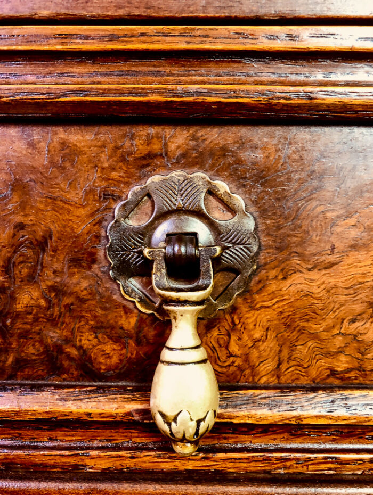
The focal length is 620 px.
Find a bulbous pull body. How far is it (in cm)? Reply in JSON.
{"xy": [184, 383], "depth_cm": 15.6}
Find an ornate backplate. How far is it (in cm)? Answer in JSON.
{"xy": [182, 216], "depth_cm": 17.6}
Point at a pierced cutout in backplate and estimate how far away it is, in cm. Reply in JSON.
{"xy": [142, 212], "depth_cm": 17.8}
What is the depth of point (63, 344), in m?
0.181
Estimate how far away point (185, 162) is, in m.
0.177
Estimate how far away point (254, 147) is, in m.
0.176
